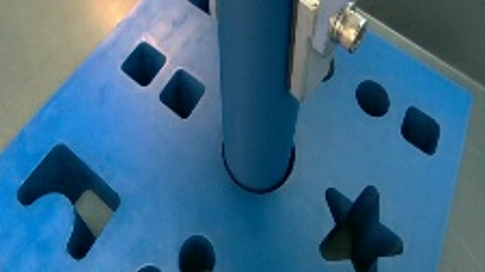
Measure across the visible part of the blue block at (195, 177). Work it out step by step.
Actual size ≈ 24.7 cm
Endpoints: (16, 140), (444, 230)
Size in pixels = sqrt((444 - 16)^2 + (230 - 140)^2) = 437 px
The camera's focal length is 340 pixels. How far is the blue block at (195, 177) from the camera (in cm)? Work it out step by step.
Distance = focal length * actual size / size in pixels = 340 * 24.7 / 437 = 19.2 cm
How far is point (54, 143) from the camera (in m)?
0.19
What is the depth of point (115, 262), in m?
0.17
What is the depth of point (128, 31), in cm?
23.4
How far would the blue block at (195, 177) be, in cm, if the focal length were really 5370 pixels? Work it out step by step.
Distance = focal length * actual size / size in pixels = 5370 * 24.7 / 437 = 303.5 cm
